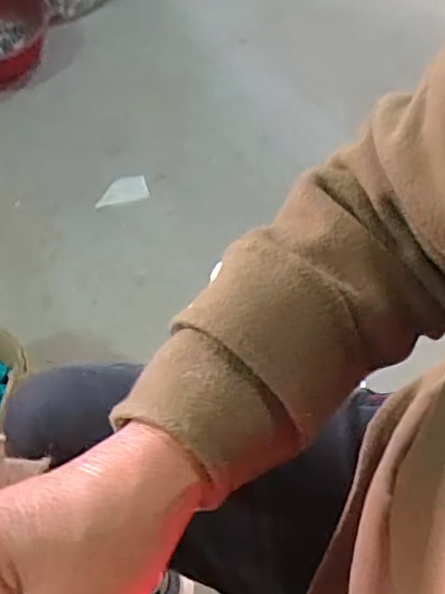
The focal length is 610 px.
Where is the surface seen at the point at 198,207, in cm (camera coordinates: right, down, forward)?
(-5.8, -20.8, 148.7)

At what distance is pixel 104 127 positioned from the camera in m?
1.57

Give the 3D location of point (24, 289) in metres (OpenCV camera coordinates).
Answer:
(-0.409, -0.013, 1.280)

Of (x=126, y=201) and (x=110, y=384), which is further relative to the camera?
(x=126, y=201)

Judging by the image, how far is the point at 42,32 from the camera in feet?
5.59

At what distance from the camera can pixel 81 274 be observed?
1.32 m

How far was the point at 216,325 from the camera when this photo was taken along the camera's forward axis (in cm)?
25.0

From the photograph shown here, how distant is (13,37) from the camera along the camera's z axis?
1631 millimetres

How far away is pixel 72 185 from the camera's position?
148.1 cm

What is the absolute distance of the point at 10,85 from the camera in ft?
5.27

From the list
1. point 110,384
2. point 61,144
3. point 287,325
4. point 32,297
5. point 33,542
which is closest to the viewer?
point 33,542

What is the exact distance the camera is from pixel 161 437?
0.22 metres

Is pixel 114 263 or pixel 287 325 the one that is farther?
pixel 114 263

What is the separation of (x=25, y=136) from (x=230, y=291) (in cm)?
140.2

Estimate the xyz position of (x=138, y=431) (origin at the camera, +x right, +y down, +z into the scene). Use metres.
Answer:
(-0.032, 0.052, 0.230)

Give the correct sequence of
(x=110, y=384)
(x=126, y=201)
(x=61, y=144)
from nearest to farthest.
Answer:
(x=110, y=384) < (x=126, y=201) < (x=61, y=144)

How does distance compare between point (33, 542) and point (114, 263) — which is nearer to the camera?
point (33, 542)

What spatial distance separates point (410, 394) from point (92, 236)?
1.05m

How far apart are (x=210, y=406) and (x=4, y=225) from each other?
1271mm

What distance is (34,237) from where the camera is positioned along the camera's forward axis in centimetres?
138.4

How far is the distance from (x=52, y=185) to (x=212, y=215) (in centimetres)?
38.2

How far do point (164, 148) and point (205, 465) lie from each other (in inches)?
55.95

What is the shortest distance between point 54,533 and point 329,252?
172mm
